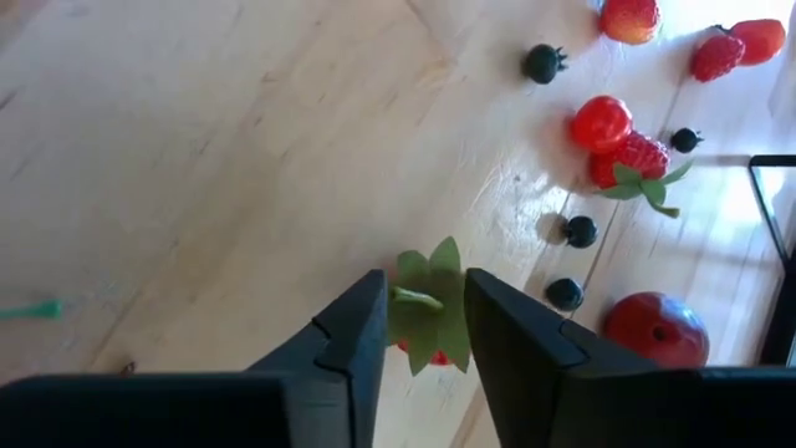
Operator: Turn the image upside down: which of the red berry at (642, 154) or the red strawberry at (761, 32) would now appear lower? Answer in JSON.
Robot: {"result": "the red strawberry"}
Operator: If something struck the red strawberry at (761, 32) on its right as seen in the photo, would the red strawberry at (761, 32) move toward the edge or the middle of the frame? Answer in JSON.
Robot: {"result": "the middle"}
Operator: Seen from the wrist camera, if a straight sideways move brings the gripper against the red berry, which side of the red berry, left or right, gets touched? Answer in JSON.
Robot: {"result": "left"}
Operator: If this photo were mirrored left to right, would the red berry end up on the right half? Answer in JSON.
Robot: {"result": "no"}
